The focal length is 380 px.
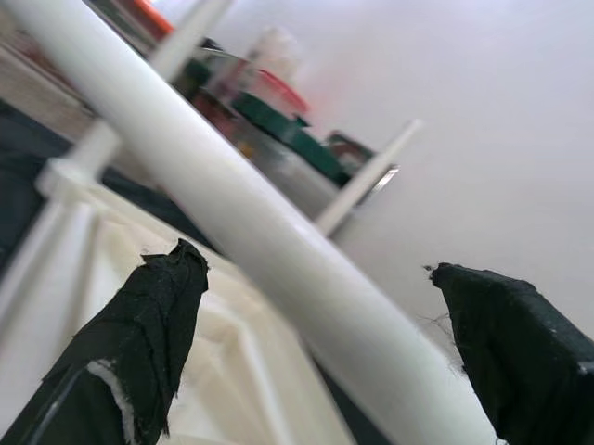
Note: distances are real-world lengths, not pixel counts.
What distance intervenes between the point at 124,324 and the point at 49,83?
3.311ft

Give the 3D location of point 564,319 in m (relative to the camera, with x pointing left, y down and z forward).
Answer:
(-0.047, 0.018, 0.068)

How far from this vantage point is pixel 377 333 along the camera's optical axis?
112mm

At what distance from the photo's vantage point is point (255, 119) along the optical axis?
821 mm

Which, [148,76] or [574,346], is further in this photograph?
[148,76]

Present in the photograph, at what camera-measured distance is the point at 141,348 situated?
6.4 cm

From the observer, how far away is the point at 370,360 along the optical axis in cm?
11.0

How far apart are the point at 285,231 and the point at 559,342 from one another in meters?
0.08

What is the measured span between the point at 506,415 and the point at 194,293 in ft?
0.24

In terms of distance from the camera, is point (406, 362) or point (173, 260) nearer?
point (173, 260)

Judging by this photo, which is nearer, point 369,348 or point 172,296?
point 172,296

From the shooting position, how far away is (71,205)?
1.355ft

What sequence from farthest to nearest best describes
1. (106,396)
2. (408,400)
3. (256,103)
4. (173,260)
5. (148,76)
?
(256,103), (148,76), (408,400), (173,260), (106,396)

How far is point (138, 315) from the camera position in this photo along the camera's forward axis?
6.5 cm

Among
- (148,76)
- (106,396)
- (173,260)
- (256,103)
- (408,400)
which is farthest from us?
(256,103)

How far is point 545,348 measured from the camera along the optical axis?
6.5cm

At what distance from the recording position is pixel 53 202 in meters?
0.40

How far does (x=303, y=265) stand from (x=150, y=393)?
0.06 metres

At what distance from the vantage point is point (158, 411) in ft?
0.23

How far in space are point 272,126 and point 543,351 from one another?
79.0 centimetres

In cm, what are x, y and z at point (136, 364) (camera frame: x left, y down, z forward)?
(2.8, 2.4, 6.3)

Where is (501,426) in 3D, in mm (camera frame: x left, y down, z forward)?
(-40, 42, 77)
